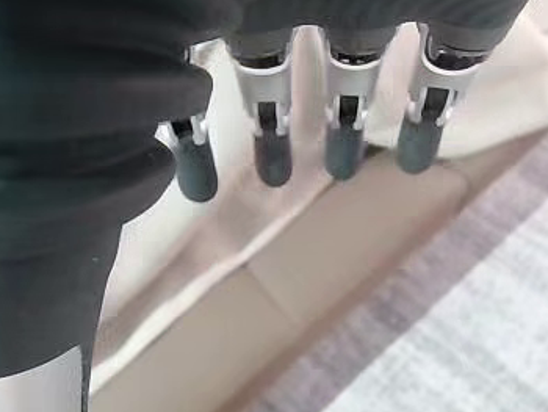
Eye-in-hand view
**Tell me which of point (414, 2) and point (248, 193) sits nearer to the lens.**
Point (414, 2).

**What's the range from the camera to point (379, 202) (centimeters)?**
45.8 cm.

**Tell me which of point (282, 284) and point (196, 82) is more distant from the lens.**
Point (282, 284).

**What depth would a depth sensor at the camera report for point (279, 346) (centimeters)?**
42.0 cm.

**What depth would a depth sensor at the camera report for point (529, 77) (centimeters)?**
47.7 cm.

